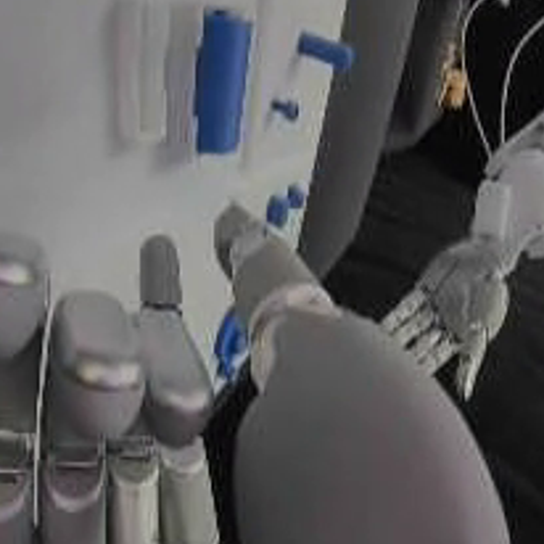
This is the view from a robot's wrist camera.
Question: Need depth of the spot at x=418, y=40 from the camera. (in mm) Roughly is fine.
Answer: 1217 mm

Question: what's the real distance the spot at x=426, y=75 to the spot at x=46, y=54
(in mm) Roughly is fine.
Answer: 1447 mm

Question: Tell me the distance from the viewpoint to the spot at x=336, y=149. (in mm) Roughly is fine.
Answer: 472 mm

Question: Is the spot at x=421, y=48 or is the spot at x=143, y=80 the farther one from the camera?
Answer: The spot at x=421, y=48

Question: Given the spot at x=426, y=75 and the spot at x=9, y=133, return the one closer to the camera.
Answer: The spot at x=9, y=133

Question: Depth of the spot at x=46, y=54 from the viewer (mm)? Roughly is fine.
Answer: 113 mm

